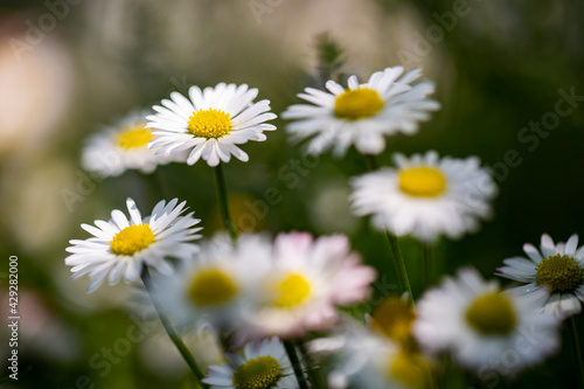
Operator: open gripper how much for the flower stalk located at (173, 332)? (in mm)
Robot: 1 millimeter
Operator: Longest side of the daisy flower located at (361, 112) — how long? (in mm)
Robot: 25 millimeters
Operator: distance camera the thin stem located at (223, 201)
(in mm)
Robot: 163 millimeters
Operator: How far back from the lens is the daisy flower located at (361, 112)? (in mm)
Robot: 155 millimeters
